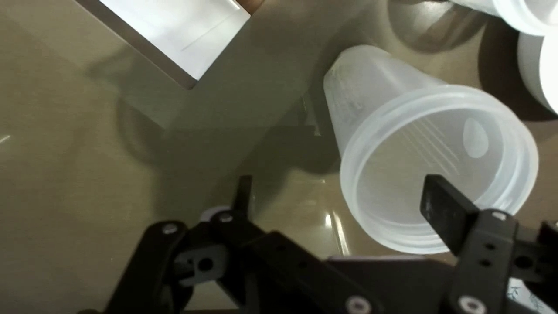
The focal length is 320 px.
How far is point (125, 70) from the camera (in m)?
0.311
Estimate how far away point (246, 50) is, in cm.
30.2
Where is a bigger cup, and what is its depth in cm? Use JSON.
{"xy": [421, 127], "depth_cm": 23.2}
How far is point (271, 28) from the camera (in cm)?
29.3
